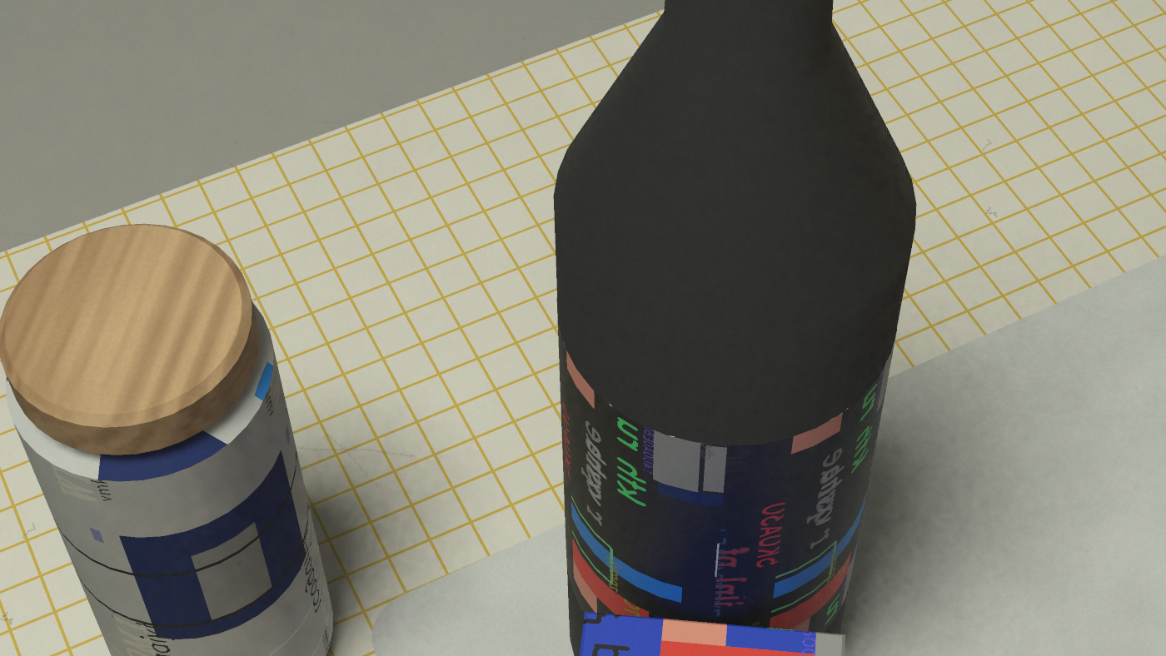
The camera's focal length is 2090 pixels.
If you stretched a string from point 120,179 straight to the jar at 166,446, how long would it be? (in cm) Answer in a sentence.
The distance is about 148.5 cm.
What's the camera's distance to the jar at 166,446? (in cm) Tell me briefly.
45.9 cm.
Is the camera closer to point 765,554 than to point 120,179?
yes
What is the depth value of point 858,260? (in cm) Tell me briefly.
Approximately 41.5 cm.
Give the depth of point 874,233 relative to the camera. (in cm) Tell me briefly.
About 41.7 cm from the camera.
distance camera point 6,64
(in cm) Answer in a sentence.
Point 6,64 sits about 198.5 cm away.
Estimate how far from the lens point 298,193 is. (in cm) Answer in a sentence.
Point 298,193 sits about 68.3 cm away.
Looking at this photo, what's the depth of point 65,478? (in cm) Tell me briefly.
Somewhere near 46.8 cm.
